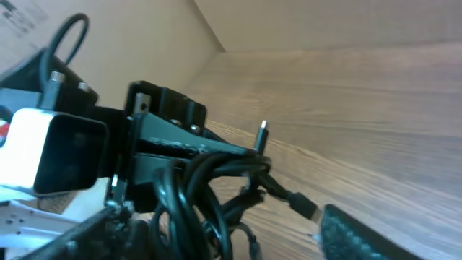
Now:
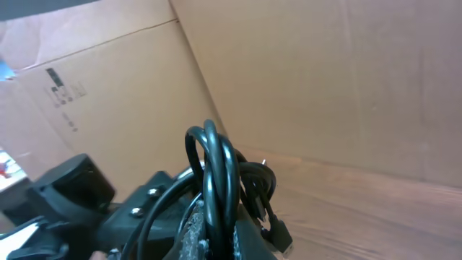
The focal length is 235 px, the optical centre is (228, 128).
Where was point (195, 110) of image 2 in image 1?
[179, 19]
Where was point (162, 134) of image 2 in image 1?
[149, 53]
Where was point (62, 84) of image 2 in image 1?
[14, 8]
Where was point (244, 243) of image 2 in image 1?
on the gripper
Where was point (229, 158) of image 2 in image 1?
moved
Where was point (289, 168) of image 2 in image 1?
[291, 62]
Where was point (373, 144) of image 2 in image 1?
[385, 10]
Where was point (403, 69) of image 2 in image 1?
out of view
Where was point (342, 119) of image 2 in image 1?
out of view
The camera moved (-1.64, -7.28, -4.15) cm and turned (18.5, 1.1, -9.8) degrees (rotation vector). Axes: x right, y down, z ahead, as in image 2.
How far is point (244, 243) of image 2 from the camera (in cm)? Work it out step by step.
Match in image 1: it moves with the camera, so can't triangulate
Depth by eye ≈ 6.2 cm
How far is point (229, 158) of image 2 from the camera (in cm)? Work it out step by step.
Match in image 1: it moved, so can't triangulate
Depth by eye ≈ 8.6 cm
